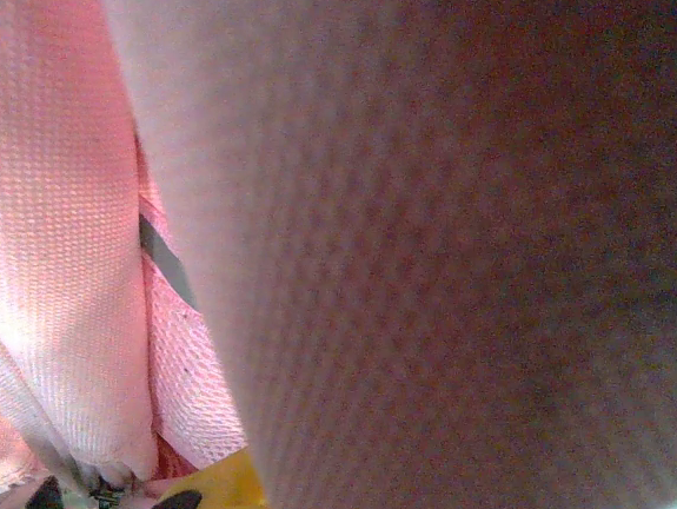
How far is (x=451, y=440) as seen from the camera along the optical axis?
0.184 ft

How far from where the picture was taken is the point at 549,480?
2.17 inches

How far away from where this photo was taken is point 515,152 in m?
0.051

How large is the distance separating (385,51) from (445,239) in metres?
0.021

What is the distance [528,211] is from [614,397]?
25 mm

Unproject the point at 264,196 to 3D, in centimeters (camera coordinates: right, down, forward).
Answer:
(-0.8, -0.7, 5.3)

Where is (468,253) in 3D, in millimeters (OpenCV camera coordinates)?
(15, 0, 52)

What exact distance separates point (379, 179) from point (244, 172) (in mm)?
15

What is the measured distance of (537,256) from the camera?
0.170 feet

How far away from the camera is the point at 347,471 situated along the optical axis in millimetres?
59

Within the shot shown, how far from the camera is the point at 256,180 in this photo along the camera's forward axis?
53 mm

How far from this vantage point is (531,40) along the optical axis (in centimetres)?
4.8

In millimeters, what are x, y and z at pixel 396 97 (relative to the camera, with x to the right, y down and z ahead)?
(6, -17, 49)

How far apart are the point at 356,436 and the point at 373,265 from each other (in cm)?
2.2

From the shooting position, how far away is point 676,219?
0.167ft

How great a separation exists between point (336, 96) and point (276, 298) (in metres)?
0.024

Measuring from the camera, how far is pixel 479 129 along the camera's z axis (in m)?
0.050

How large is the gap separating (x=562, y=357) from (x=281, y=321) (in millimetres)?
33
